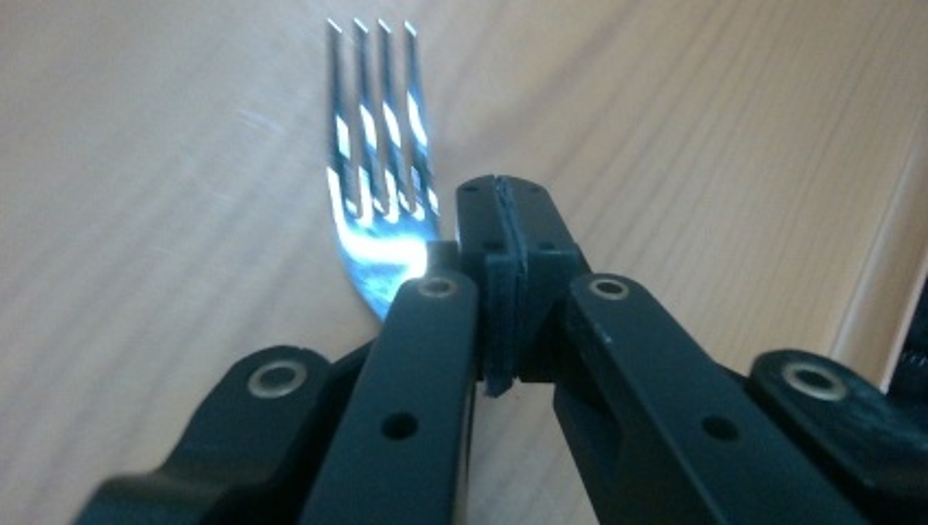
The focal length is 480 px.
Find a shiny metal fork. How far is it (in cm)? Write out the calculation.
Position in the image: (384, 202)
Endpoints: (329, 174), (427, 161)
Apparent size = √((427 − 329)² + (174 − 161)²) = 99 px
True size ≈ 2.4 cm
Depth = focal length × true size / apparent size = 480 × 2.4 / 99 = 11.6 cm
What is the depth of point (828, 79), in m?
0.17
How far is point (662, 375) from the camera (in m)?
0.06
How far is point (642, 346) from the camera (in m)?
0.07
